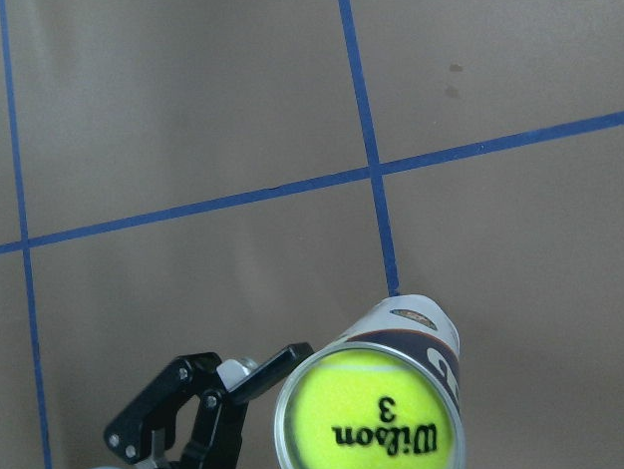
Question: Is pixel (462,54) nearer the camera than pixel (82,276), or is it the reverse?
Answer: pixel (462,54)

Question: I'm wondering how far pixel (130,398) is from pixel (559,98). Roughly is fine.
Answer: approx. 19 inches

Question: Checking: how far is pixel (192,141) from my camera right now? Roughly is fine.
Answer: approx. 18 inches

Question: Is pixel (360,92) at less than 30 inches from the camera? Return a boolean.
Answer: true

Question: Of pixel (579,9) and pixel (130,398), which one is farther from the camera?
Answer: pixel (130,398)

